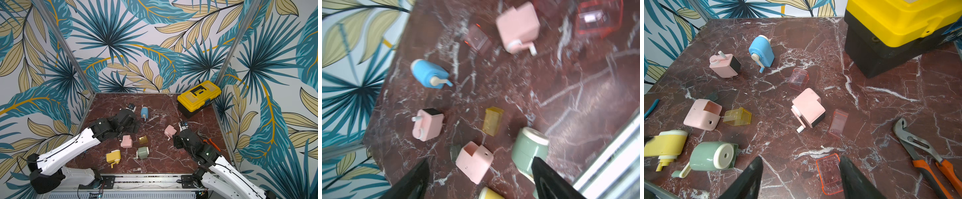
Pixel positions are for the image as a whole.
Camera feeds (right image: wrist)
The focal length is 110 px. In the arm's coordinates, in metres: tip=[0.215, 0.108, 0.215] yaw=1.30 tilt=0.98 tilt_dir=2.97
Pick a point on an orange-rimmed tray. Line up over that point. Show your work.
Orange-rimmed tray: at (829, 173)
Going straight down, the gripper lands at: (812, 164)
Gap right in the image: about 0.039 m
Gap up in the image: about -0.018 m
Image right, in the arm's axes = (cos(yaw), sin(yaw)) = (cos(1.30), sin(1.30)) = (0.267, 0.964)
Image up, in the arm's axes = (-sin(yaw), cos(yaw)) = (-0.964, 0.267)
Move = gap right * image right + gap up * image up = 0.039 * (0.267, 0.964) + (-0.018) * (-0.964, 0.267) = (0.028, 0.033) m
New position = tip + move = (0.215, 0.108) + (0.028, 0.033) = (0.243, 0.141) m
Distance to move = sqrt(0.028^2 + 0.033^2) = 0.043 m
Lined up already (within 0.02 m)? 0.043 >= 0.02, so no
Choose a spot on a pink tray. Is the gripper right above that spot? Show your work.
Pink tray: at (838, 123)
Going straight down, the gripper lands at: (812, 164)
Gap right in the image: about 0.065 m
Gap up in the image: about 0.075 m
Image right, in the arm's axes = (cos(yaw), sin(yaw)) = (cos(1.30), sin(1.30)) = (0.267, 0.964)
Image up, in the arm's axes = (-sin(yaw), cos(yaw)) = (-0.964, 0.267)
Move = gap right * image right + gap up * image up = 0.065 * (0.267, 0.964) + 0.075 * (-0.964, 0.267) = (-0.055, 0.083) m
New position = tip + move = (0.215, 0.108) + (-0.055, 0.083) = (0.160, 0.191) m
Distance to move = sqrt((-0.055)^2 + 0.083^2) = 0.100 m
Lined up (within 0.02 m)? 0.100 >= 0.02, so no
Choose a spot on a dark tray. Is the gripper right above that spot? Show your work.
Dark tray: at (865, 53)
Going straight down, the gripper lands at: (812, 164)
Gap right in the image: about 0.157 m
Gap up in the image: about 0.242 m
Image right, in the arm's axes = (cos(yaw), sin(yaw)) = (cos(1.30), sin(1.30)) = (0.267, 0.964)
Image up, in the arm's axes = (-sin(yaw), cos(yaw)) = (-0.964, 0.267)
Move = gap right * image right + gap up * image up = 0.157 * (0.267, 0.964) + 0.242 * (-0.964, 0.267) = (-0.191, 0.216) m
New position = tip + move = (0.215, 0.108) + (-0.191, 0.216) = (0.024, 0.324) m
Distance to move = sqrt((-0.191)^2 + 0.216^2) = 0.288 m
Lined up (within 0.02 m)? 0.288 >= 0.02, so no
